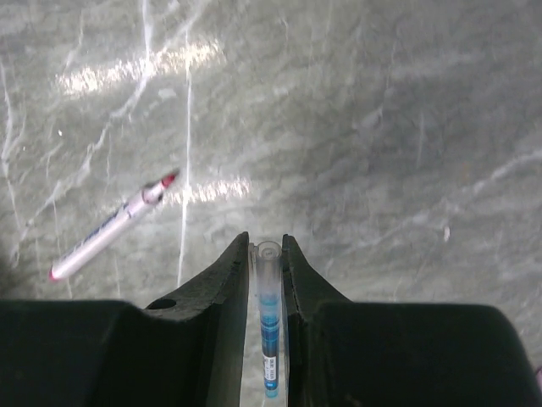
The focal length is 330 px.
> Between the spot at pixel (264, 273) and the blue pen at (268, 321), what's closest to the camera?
Checking the spot at pixel (264, 273) against the blue pen at (268, 321), the one with less depth is the spot at pixel (264, 273).
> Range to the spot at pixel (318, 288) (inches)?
From the lens, the spot at pixel (318, 288) is about 3.4 in away.
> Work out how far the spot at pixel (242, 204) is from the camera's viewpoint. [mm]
Looking through the camera, the spot at pixel (242, 204) is about 194 mm away.
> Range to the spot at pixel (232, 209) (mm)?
The spot at pixel (232, 209) sits 196 mm from the camera.
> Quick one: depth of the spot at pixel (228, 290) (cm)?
Looking through the camera, the spot at pixel (228, 290) is about 8.6 cm away.
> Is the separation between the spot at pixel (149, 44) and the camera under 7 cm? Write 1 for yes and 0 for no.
0
